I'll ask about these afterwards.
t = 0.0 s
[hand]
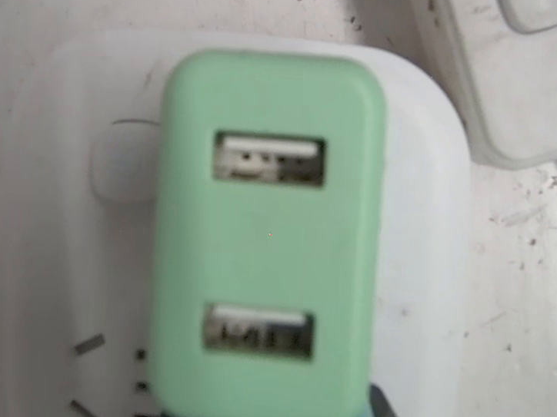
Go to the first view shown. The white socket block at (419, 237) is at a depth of 9.8 cm.
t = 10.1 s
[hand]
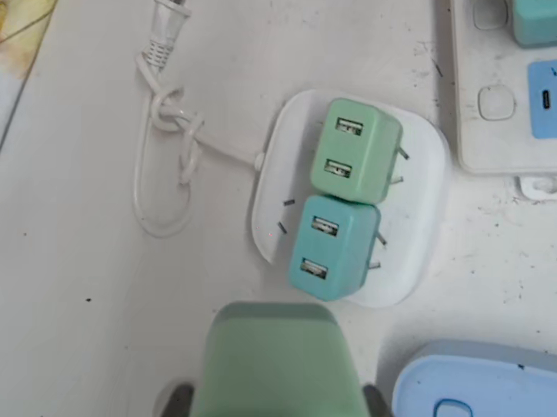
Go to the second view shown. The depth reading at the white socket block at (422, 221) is 26.0 cm.
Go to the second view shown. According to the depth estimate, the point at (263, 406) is 7.3 cm from the camera.
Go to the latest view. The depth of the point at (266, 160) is 29.9 cm.
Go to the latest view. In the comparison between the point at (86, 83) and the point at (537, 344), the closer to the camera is the point at (537, 344).
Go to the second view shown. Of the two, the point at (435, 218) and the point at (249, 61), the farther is the point at (249, 61).
